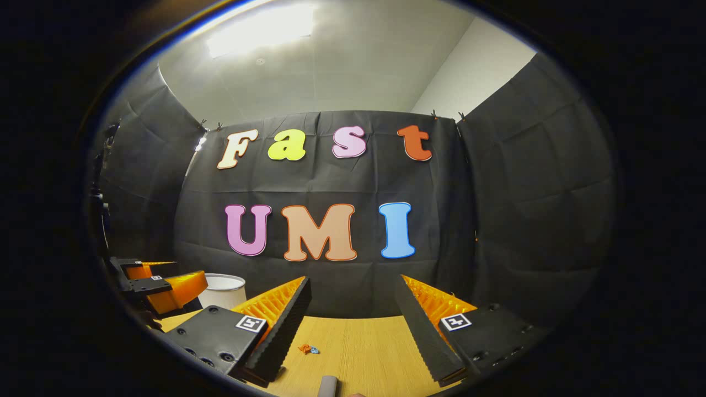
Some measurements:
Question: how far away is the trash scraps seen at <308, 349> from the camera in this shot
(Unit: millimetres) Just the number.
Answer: 354

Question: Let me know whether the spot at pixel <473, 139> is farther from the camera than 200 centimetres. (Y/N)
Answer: N

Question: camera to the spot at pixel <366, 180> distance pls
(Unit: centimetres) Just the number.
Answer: 78.4

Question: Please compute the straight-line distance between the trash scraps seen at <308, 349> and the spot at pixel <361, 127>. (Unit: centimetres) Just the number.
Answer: 106.1

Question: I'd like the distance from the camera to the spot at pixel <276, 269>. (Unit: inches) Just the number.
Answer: 28.4

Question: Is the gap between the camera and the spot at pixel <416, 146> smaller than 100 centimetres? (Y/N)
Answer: Y

